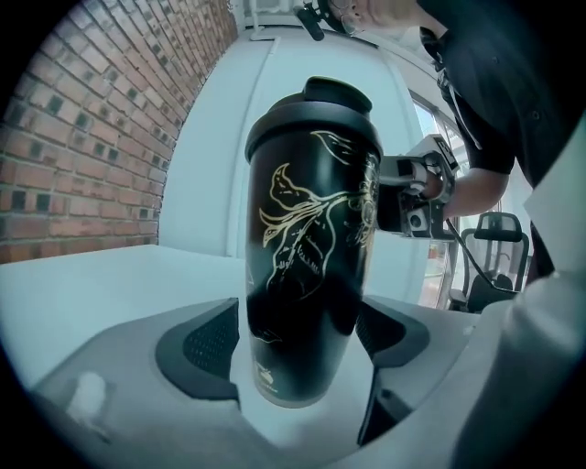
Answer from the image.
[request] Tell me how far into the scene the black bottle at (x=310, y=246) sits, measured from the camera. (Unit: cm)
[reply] 6.9
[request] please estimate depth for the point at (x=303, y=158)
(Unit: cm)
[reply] 6.6
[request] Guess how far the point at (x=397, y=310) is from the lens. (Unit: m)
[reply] 0.069
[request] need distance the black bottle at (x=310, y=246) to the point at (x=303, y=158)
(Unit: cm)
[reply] 4.6
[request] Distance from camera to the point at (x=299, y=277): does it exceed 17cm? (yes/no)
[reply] no
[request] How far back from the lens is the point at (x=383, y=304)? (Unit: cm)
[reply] 8.2
